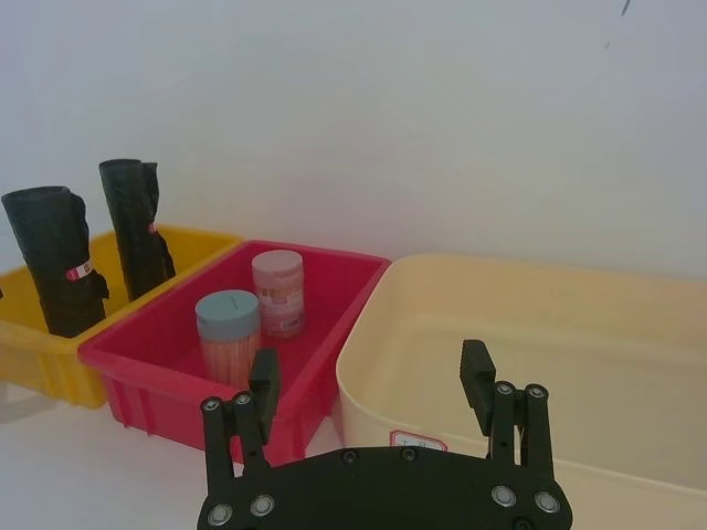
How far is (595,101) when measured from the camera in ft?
1.201

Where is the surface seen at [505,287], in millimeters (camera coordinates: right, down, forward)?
(151, 22, 437)

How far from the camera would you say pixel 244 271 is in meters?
0.485

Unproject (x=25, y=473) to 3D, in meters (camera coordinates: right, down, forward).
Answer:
(-0.228, 0.144, 0.298)

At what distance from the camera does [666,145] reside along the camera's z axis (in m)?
0.363

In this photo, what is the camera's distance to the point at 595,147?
382mm

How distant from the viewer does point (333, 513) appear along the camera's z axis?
101mm

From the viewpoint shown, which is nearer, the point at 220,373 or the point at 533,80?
the point at 220,373

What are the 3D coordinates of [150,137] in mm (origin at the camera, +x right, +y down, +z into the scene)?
(-267, -167, 563)

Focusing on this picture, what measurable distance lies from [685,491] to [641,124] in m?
0.291

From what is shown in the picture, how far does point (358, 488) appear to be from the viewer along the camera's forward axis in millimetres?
106

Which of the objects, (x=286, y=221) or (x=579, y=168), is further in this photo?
(x=286, y=221)

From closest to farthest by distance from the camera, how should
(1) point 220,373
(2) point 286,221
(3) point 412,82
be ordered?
(1) point 220,373 < (3) point 412,82 < (2) point 286,221

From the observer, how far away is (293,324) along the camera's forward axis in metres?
0.431

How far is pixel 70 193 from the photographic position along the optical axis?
353mm

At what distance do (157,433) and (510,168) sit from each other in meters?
0.385

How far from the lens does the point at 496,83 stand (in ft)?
1.276

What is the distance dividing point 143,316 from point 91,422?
8.9 centimetres

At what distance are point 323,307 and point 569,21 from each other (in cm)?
35.2

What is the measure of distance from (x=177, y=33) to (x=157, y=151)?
5.89 inches

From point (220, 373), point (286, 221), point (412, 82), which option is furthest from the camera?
point (286, 221)

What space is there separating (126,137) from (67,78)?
0.105 m

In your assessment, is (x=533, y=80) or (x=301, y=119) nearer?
(x=533, y=80)
